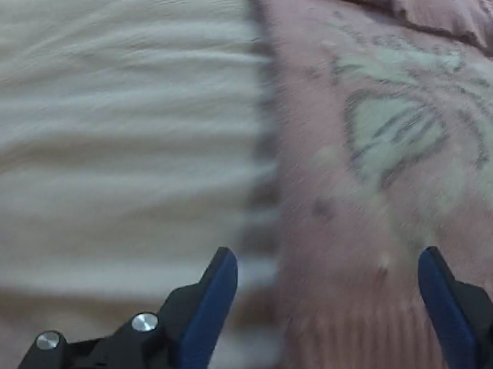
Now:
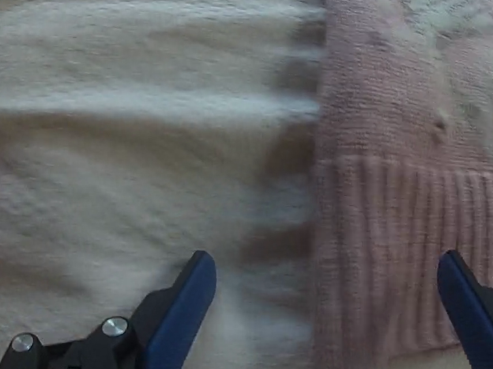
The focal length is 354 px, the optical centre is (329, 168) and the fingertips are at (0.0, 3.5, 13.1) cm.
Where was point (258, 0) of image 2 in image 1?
[216, 164]
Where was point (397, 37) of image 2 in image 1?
[341, 195]
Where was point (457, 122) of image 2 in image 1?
[401, 262]
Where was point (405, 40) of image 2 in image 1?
[348, 195]
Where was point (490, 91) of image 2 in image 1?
[434, 221]
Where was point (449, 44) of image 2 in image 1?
[394, 180]
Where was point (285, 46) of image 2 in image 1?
[244, 212]
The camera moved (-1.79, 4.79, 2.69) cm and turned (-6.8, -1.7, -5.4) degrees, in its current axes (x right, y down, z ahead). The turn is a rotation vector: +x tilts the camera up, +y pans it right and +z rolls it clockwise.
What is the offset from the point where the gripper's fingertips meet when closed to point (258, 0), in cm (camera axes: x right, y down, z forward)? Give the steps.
In image 1: (216, 164)
Lens distortion: too large to triangulate
Depth: about 14.7 cm
Right of the camera: about -3.3 cm
Down from the camera: about -7.7 cm
Offset = (right, down, depth) - fingertips = (-3.3, -7.7, 14.7) - (0.0, 3.5, 13.1) = (-3.3, -11.2, 1.6) cm
Between the fingers? no
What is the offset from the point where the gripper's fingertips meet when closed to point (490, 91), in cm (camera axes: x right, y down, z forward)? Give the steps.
In image 1: (434, 221)
Lens distortion: too large to triangulate
Depth: about 15.4 cm
Right of the camera: about 7.7 cm
Down from the camera: about -3.7 cm
Offset = (right, down, depth) - fingertips = (7.7, -3.7, 15.4) - (0.0, 3.5, 13.1) = (7.7, -7.2, 2.3) cm
Between the fingers? no
